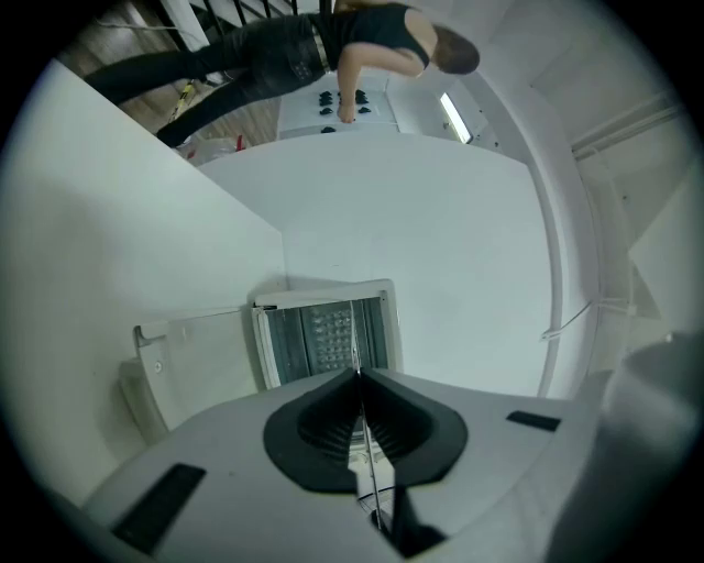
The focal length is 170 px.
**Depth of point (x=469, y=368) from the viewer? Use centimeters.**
I'd say 56.9 cm.

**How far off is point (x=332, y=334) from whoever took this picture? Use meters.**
Estimated at 0.509 m.

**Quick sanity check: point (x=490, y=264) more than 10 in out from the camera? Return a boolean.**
true

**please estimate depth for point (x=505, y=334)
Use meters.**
0.579 m from the camera.

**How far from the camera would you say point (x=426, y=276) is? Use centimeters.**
Estimated at 54.7 cm.

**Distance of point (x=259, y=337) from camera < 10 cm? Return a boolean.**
false

